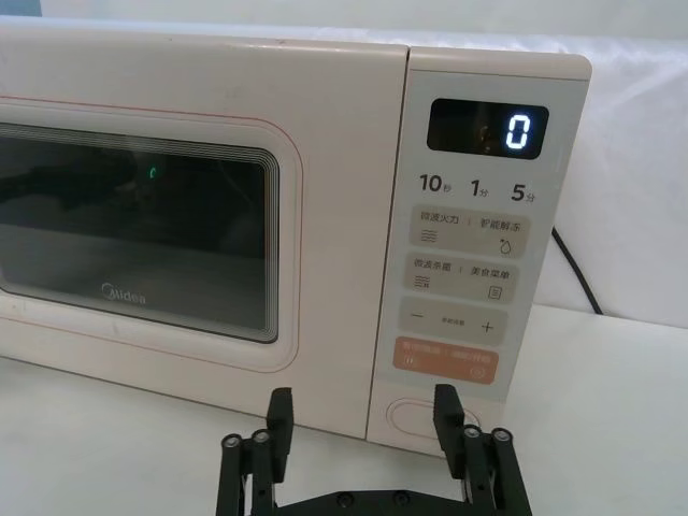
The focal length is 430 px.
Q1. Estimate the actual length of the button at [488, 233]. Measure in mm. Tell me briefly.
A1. Probably 59mm.

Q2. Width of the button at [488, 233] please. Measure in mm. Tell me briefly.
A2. Around 21mm across.

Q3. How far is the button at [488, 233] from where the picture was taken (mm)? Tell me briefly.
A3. Somewhere near 215mm.

